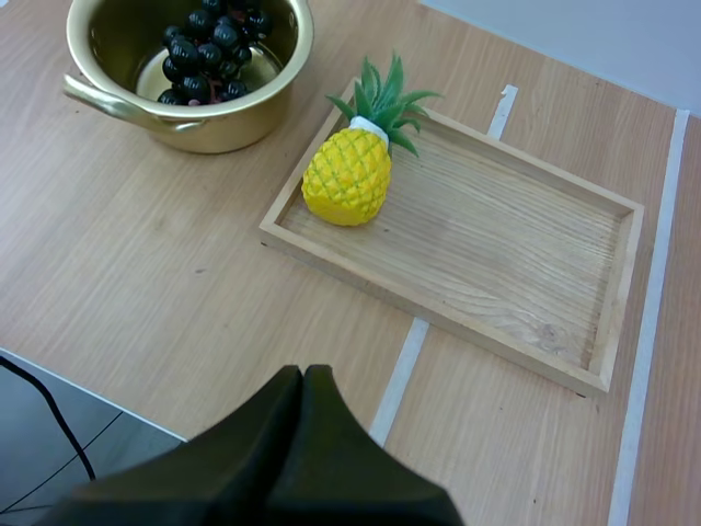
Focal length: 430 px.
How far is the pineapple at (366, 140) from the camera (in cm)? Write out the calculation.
True size: about 12.3 cm
Edges: (336, 223), (398, 57)
Size in pixels = sqrt((398 - 336)^2 + (223 - 57)^2) = 177 px
Distance from the camera = focal length * true size / size in pixels = 430 * 12.3 / 177 = 29.9 cm
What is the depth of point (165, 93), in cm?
31.4
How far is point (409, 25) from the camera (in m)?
0.419
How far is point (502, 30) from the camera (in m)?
0.423
